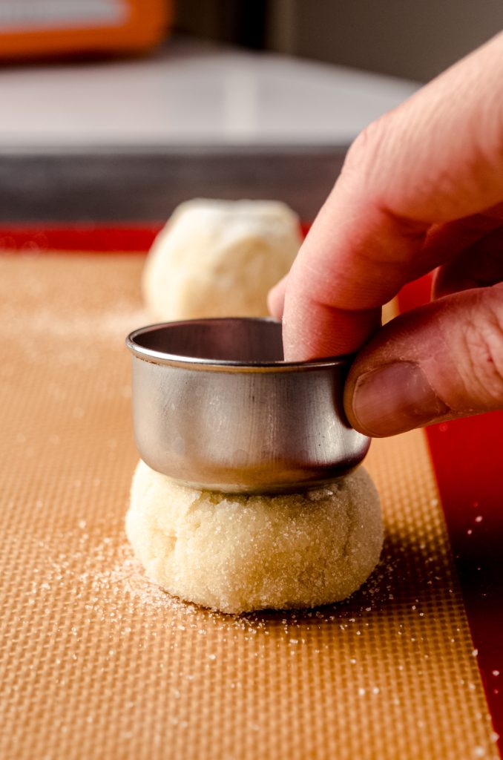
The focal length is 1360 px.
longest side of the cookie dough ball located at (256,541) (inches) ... 2
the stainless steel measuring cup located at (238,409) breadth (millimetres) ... 53
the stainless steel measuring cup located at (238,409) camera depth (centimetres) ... 28
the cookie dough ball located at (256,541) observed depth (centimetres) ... 29
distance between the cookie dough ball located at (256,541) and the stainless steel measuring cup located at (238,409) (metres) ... 0.03
